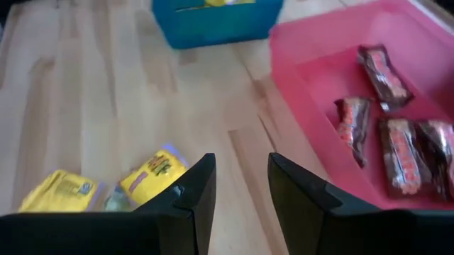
What's the distance to the pink plastic bin near (319, 74) from the camera position, in cm?
~31.9 cm
What is the distance between the camera and the dark brown candy bar near (394, 94), in cm?
~27.3 cm
Before approaching the pink plastic bin near (319, 74), how far must I move horizontally and vertically to be lined up, in cm?
right by 12.0 cm / up by 1.2 cm
How far must the end effector travel sideways and vertically to aim directly at the teal bin near (196, 27), in cm?
left by 5.3 cm / up by 7.3 cm
How far should the hand move laterally to line up with the dark brown candy bar near (394, 94), in cm?
right by 19.1 cm
Distance of the teal bin near (196, 27) from the lens, in cm?
~32.6 cm
